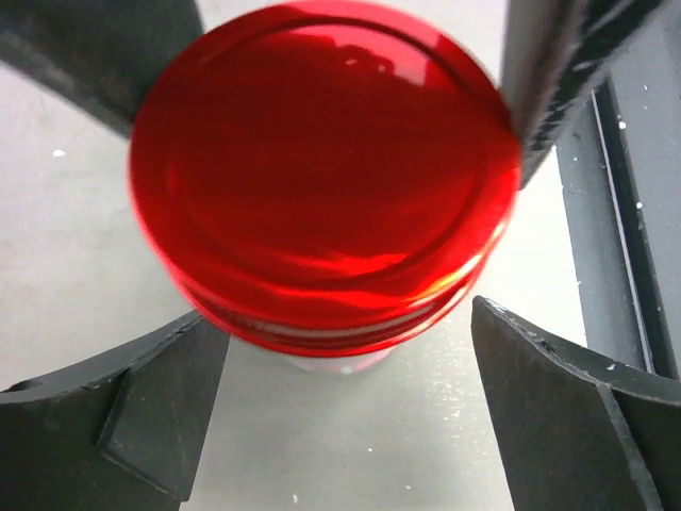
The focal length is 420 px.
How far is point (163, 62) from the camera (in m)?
0.08
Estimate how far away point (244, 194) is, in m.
0.06
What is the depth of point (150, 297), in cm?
22.0
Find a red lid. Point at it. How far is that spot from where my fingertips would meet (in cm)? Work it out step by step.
Where the fingertips would meet: pixel (348, 309), depth ≈ 14.9 cm
Red lid: pixel (325, 151), depth ≈ 6.7 cm
Forward = object depth - fingertip depth = 6.7 - 14.9 = -8.2 cm
Right of the fingertips ≈ -0.4 cm
Down from the fingertips ≈ -3.6 cm
Distance = sqrt(forward^2 + right^2 + down^2) = sqrt((-8.2)^2 + (-0.4)^2 + (-3.6)^2) = 9.0 cm
